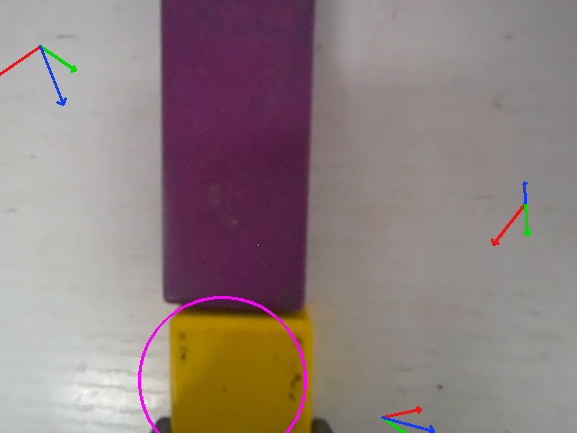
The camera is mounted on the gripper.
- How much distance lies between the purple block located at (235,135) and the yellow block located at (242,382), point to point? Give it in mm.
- 45 millimeters
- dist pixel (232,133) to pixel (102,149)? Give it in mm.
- 34 millimeters
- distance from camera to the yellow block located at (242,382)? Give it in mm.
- 81 millimeters
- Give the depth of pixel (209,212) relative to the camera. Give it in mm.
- 77 millimeters
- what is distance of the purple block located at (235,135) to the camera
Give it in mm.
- 75 millimeters
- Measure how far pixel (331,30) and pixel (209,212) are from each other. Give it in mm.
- 44 millimeters
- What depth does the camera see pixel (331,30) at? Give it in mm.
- 88 millimeters
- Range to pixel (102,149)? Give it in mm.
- 88 millimeters
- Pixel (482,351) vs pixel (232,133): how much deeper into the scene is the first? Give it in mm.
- 24 millimeters
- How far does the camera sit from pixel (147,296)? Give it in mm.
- 94 millimeters
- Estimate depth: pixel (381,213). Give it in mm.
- 94 millimeters
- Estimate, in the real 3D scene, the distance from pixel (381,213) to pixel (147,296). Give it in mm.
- 56 millimeters
